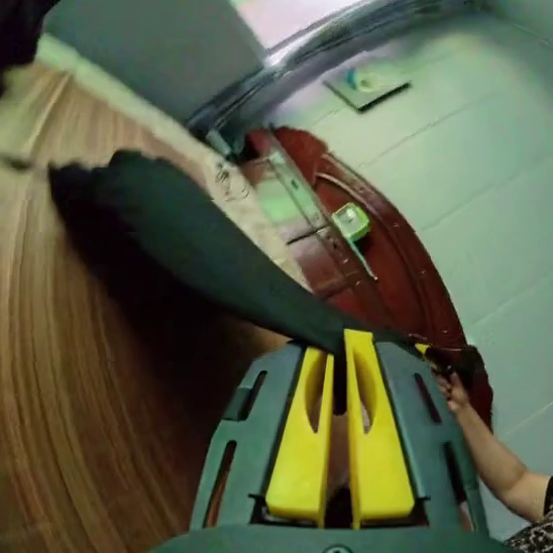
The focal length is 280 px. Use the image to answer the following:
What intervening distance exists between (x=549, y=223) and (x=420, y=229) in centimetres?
83.3

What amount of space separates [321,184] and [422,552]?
1.991 m

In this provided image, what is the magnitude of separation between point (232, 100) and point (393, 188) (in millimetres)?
1559

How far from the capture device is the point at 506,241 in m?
1.293

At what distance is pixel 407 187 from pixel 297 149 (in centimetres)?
85.2

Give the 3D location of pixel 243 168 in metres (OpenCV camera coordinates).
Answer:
(-0.244, -0.750, 1.950)

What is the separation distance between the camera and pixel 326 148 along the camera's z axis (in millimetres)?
2034

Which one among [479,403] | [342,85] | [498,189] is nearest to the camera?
[479,403]

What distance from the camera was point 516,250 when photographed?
1.251 m

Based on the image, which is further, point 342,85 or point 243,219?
point 342,85

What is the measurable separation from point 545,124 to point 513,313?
148.1cm

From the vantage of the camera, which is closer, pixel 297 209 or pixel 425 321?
pixel 425 321

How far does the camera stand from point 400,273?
4.720ft

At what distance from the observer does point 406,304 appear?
136.9cm

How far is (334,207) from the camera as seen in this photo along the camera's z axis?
177.6 cm

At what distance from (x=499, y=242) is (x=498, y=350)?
635 mm

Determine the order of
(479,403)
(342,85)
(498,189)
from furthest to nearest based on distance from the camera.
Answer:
(342,85) > (498,189) > (479,403)

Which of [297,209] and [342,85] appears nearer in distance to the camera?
[297,209]

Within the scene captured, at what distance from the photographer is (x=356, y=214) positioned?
165.2 centimetres

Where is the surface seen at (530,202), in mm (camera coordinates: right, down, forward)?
(1486, -554, 1268)

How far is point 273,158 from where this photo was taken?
1.960 meters

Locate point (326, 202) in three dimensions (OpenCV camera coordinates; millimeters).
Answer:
(305, -484, 1811)

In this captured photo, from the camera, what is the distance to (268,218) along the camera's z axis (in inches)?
65.47
